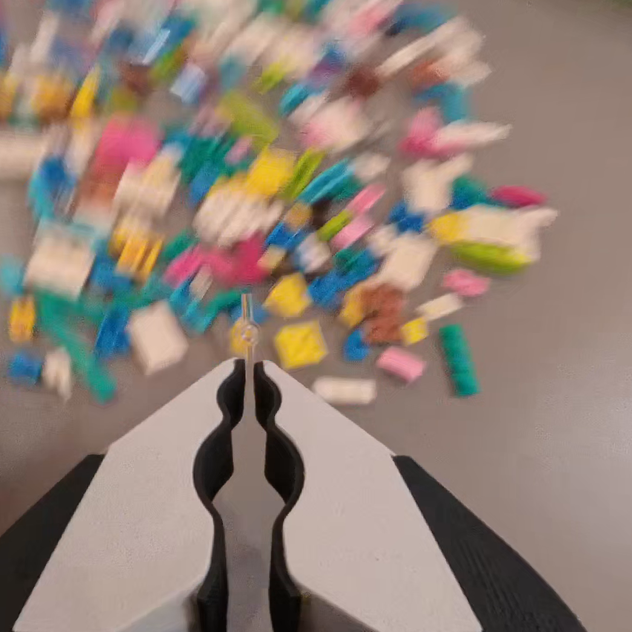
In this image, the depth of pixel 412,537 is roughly 76mm.
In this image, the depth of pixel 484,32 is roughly 345mm.
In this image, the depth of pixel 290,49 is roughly 298mm.
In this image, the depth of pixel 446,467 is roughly 197mm.
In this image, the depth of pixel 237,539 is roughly 164mm.
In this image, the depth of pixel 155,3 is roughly 289mm.
